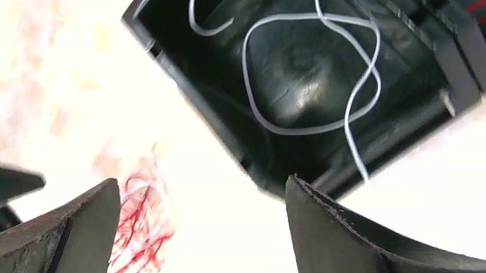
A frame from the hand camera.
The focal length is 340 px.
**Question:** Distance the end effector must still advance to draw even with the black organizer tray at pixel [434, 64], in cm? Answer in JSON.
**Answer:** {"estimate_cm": 5.8}

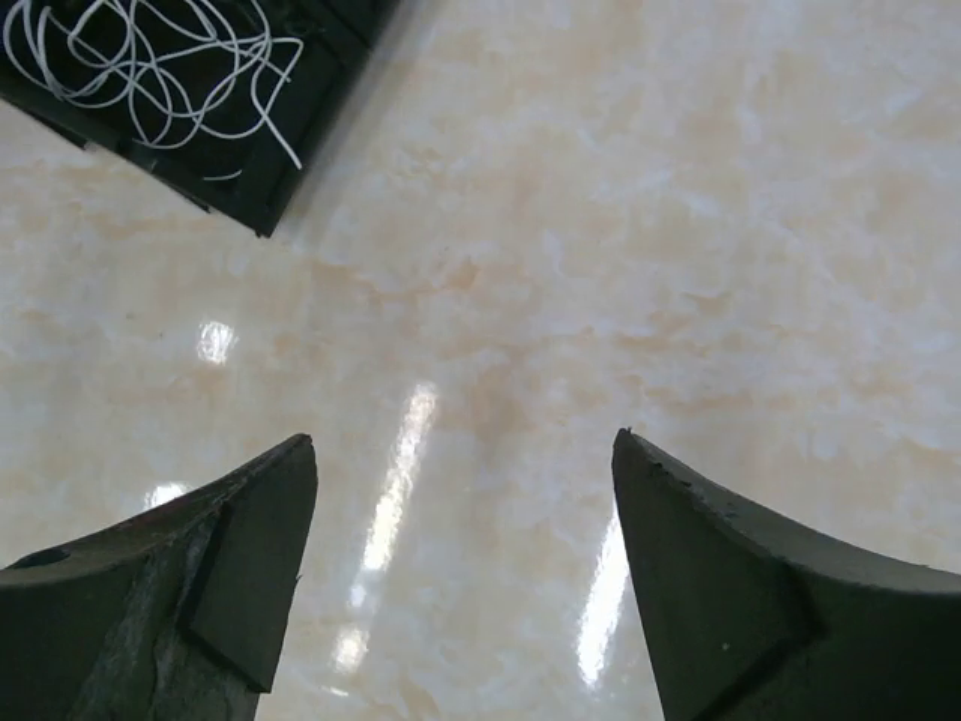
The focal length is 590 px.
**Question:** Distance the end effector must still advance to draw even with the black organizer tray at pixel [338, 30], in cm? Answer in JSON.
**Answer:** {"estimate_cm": 25.4}

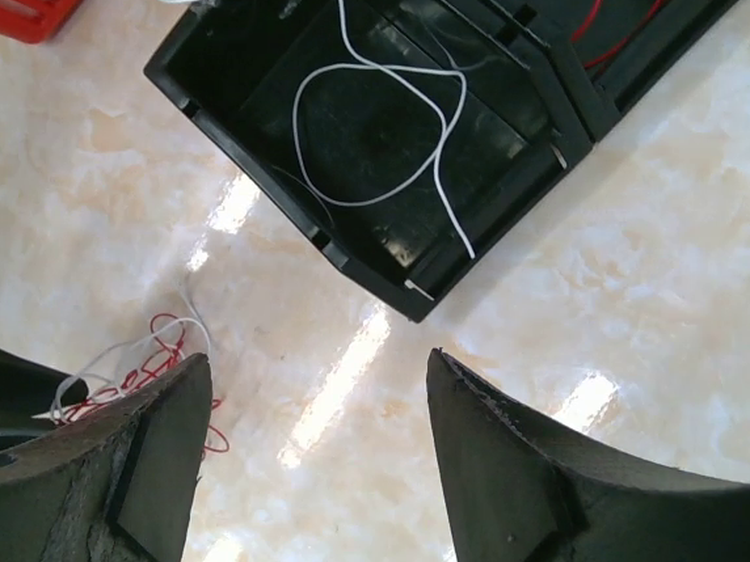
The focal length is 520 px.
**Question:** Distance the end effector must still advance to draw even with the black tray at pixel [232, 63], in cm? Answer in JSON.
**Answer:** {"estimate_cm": 19.3}

